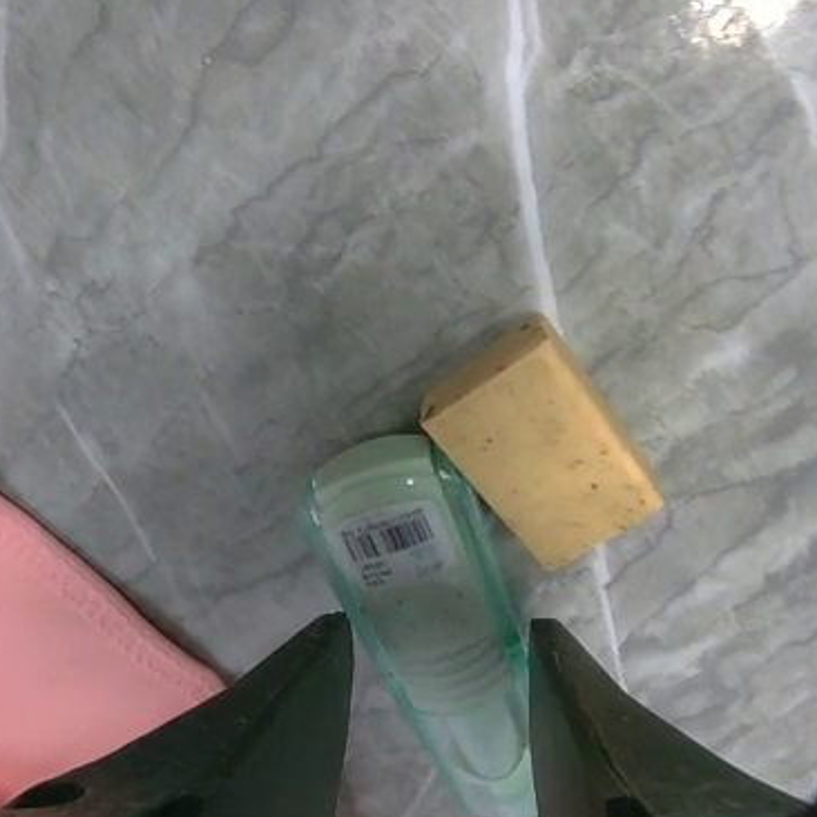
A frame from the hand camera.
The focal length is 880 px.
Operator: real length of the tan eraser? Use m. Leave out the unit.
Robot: 0.033
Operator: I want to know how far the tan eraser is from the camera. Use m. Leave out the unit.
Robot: 0.123
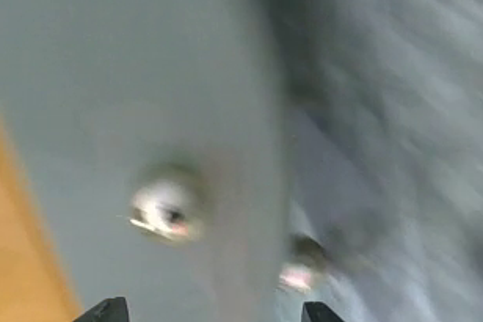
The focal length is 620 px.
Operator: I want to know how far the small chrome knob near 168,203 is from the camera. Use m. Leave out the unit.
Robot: 0.174
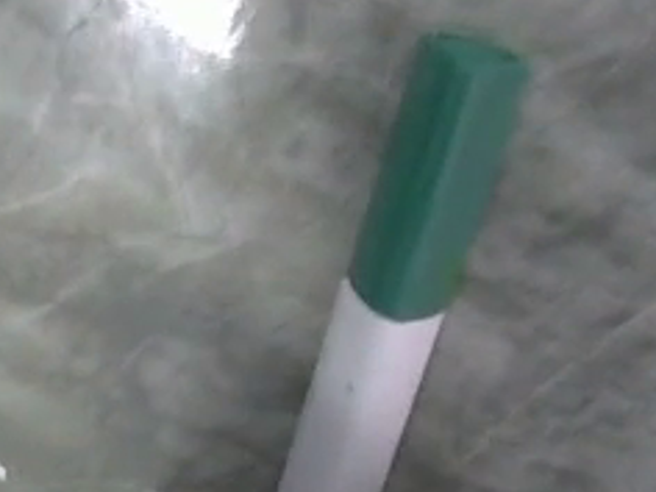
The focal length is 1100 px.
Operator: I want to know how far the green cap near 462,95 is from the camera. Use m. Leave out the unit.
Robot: 0.118
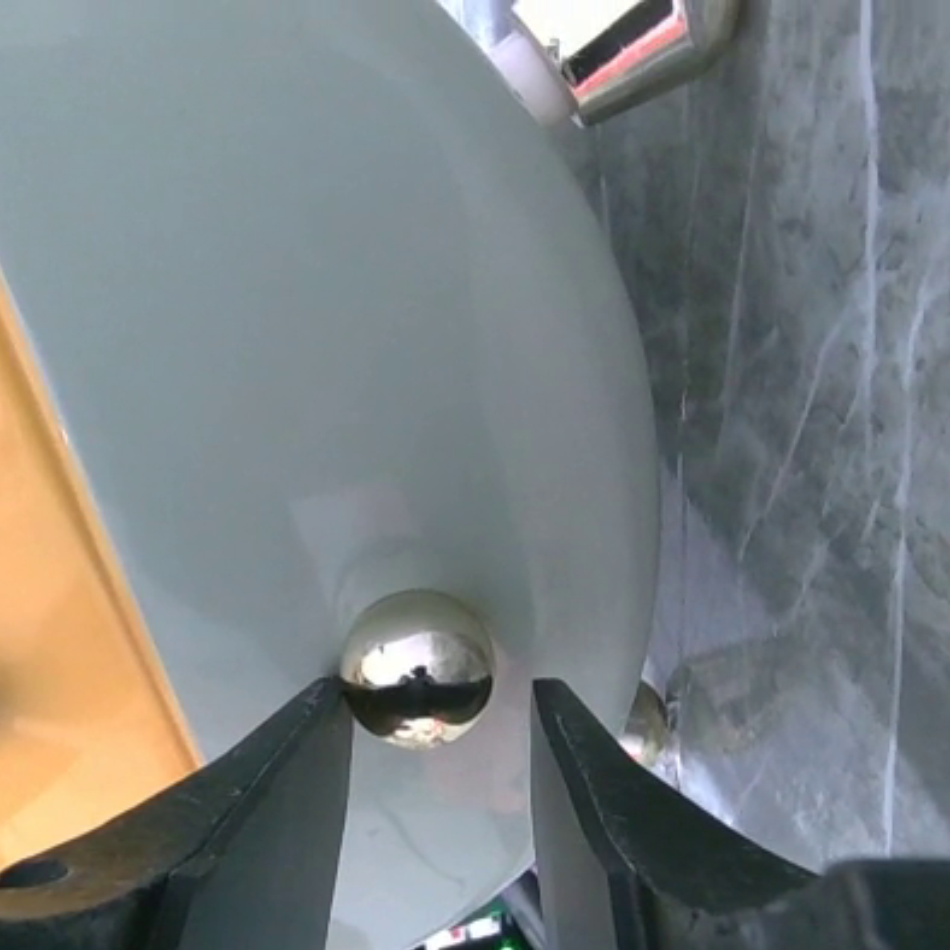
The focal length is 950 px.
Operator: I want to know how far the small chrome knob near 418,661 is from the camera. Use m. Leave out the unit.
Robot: 0.140
